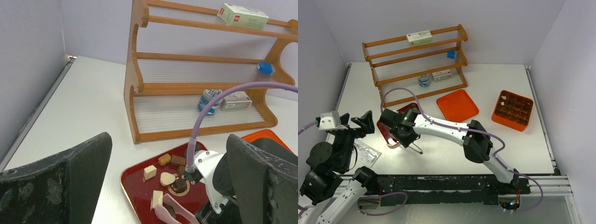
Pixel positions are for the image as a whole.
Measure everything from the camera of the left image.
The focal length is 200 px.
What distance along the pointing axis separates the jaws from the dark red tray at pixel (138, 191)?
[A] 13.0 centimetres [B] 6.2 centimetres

[B] 6.2 centimetres

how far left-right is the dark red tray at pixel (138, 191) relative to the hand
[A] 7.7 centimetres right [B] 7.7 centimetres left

[B] 7.7 centimetres left

